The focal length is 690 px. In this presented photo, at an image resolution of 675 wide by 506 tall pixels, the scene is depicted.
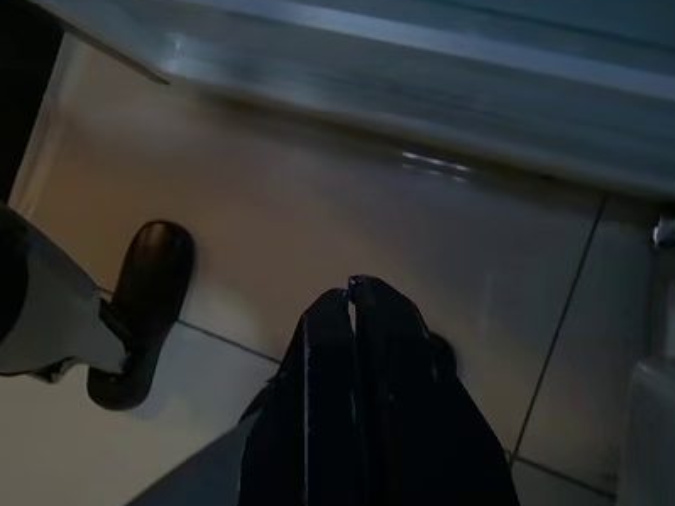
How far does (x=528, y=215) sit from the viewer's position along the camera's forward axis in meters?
0.654

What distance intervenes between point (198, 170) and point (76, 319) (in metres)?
0.245

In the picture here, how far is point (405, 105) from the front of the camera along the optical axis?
566 mm

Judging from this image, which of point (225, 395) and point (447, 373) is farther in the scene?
point (225, 395)

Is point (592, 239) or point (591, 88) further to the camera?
point (592, 239)

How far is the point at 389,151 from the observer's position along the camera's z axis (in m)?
0.679

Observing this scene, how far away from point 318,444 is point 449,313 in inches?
23.92

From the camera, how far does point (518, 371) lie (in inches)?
25.89

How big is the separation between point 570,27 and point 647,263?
324mm

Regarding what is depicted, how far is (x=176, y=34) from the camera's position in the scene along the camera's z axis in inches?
23.07

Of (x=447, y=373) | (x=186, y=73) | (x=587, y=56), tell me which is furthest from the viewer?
(x=186, y=73)

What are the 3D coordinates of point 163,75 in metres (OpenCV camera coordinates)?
(-0.177, -0.181, 0.672)

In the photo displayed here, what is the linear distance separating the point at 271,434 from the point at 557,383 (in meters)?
0.616

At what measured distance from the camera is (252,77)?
615 millimetres

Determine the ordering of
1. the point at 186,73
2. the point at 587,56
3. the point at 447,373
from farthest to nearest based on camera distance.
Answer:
the point at 186,73, the point at 587,56, the point at 447,373

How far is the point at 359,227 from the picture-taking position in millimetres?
687

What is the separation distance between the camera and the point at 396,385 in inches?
3.16

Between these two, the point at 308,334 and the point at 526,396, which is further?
the point at 526,396

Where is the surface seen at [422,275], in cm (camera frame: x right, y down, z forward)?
(8.1, 2.0, 67.6)

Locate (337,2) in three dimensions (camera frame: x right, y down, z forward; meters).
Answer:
(0.000, -0.147, 0.390)

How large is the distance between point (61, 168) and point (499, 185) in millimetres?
479

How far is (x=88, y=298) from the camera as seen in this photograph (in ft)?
1.769

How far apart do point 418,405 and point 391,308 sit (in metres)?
0.019
